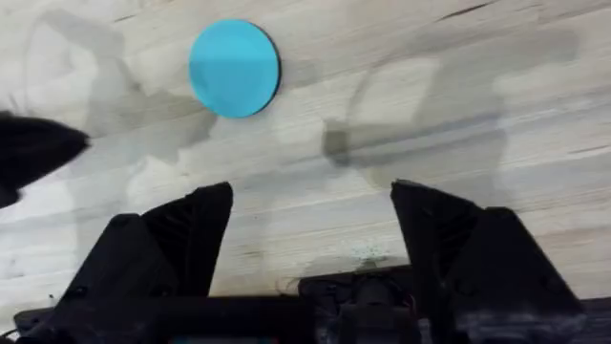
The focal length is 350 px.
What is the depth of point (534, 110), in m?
0.371
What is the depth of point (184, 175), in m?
0.470
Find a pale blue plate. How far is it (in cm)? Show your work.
Location: (234, 61)
Edges: (234, 20), (234, 117)
Size in pixels = 117 - 20 = 97 px
Physical size ≈ 11.2 cm
Distance = focal length × physical size / size in pixels = 350 × 11.2 / 97 = 40.4 cm
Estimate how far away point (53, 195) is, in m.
0.521
